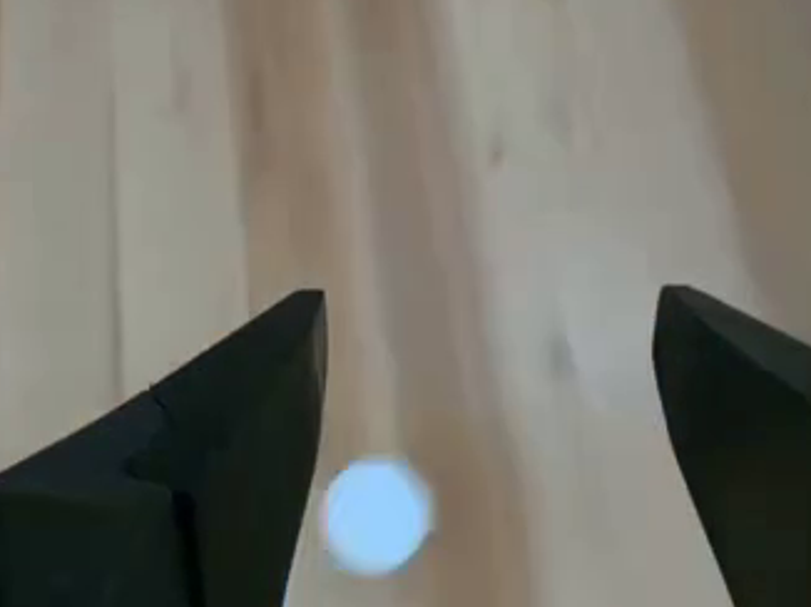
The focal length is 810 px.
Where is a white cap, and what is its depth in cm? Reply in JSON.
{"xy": [376, 496], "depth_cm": 19.4}
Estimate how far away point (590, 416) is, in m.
0.259
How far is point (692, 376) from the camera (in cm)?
9.4
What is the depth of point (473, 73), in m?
0.299
